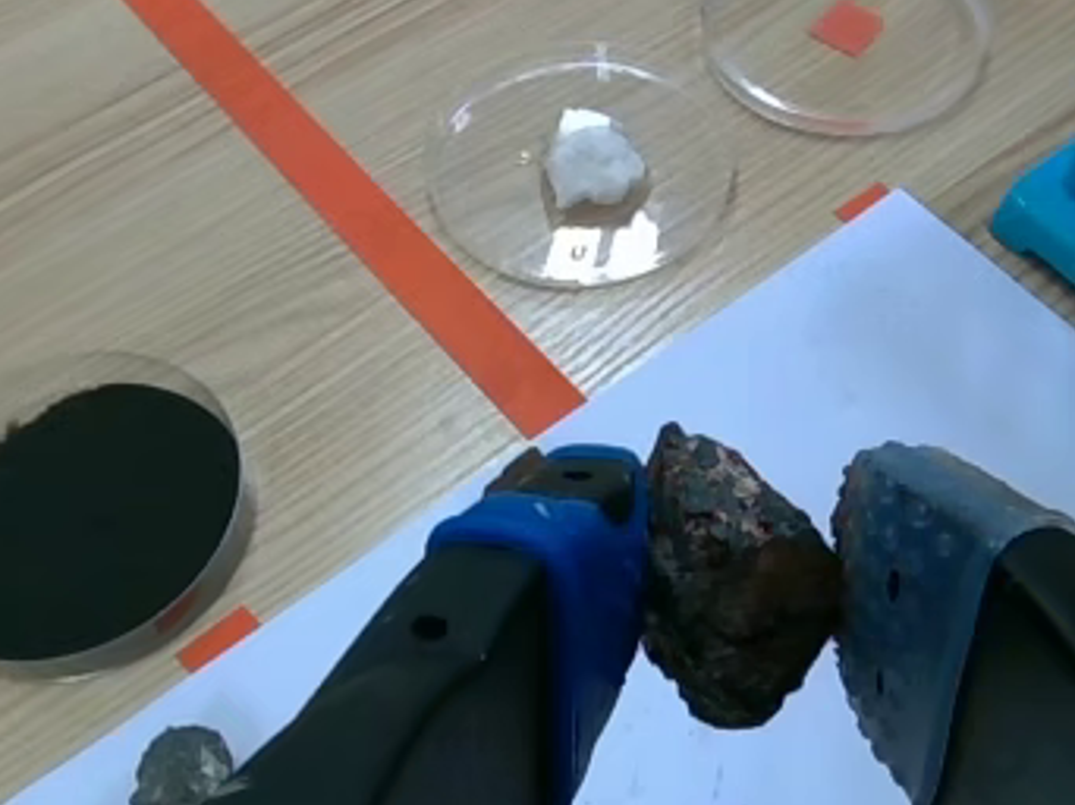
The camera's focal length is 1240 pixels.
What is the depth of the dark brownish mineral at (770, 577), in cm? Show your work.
Physical size ≈ 2.1 cm
Endpoints: (650, 576), (841, 579)
Size in the image = √((841 − 650)² + (579 − 576)²) = 191 px
Depth = focal length × physical size ÷ size in the image = 1240 × 2.1 ÷ 191 = 13.6 cm
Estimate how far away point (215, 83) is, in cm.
38.7
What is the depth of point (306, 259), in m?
0.351
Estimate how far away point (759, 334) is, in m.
0.335
